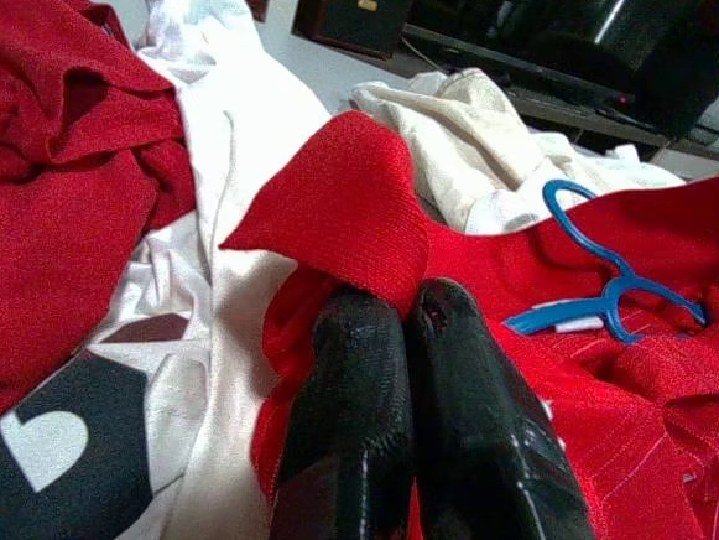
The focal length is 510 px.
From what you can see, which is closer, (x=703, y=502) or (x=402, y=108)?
(x=703, y=502)

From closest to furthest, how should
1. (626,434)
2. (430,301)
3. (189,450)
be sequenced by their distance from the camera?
(430,301), (626,434), (189,450)

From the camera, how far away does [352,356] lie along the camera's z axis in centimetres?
6.6

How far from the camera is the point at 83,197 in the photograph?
0.634 ft

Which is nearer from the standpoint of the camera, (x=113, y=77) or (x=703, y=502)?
(x=703, y=502)

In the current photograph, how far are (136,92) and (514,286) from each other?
0.659 feet

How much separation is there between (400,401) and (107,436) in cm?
9.9

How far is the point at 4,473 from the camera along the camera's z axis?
12.0 centimetres

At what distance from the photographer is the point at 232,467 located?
0.133 meters

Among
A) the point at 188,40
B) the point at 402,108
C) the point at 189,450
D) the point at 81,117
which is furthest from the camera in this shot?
the point at 402,108

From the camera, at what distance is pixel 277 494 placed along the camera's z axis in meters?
0.060

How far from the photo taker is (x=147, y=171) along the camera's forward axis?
239mm

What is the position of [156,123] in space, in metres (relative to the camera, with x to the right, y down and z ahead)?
(-0.100, -0.073, 0.245)

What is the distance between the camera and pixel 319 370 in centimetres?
6.7

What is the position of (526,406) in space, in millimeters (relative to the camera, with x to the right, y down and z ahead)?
(21, 17, 62)

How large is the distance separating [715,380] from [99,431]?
0.546 feet

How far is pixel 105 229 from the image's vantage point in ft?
0.620

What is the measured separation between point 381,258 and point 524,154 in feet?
1.275

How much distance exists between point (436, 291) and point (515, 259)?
13.4 cm

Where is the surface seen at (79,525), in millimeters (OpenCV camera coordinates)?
(-66, 60, 117)

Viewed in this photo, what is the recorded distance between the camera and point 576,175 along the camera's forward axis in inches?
17.24

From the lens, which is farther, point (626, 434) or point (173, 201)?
point (173, 201)

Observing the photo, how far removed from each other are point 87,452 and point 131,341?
0.036m
